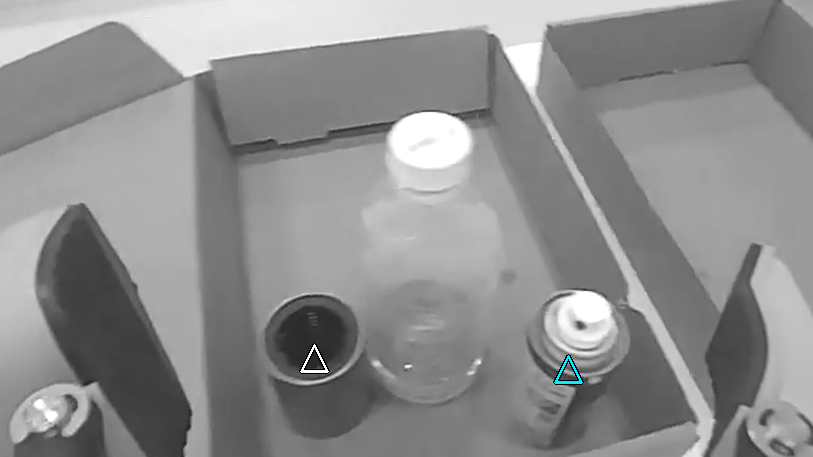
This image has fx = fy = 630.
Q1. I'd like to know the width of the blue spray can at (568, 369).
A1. 41 mm

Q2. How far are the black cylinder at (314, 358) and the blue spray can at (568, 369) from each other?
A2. 126 mm

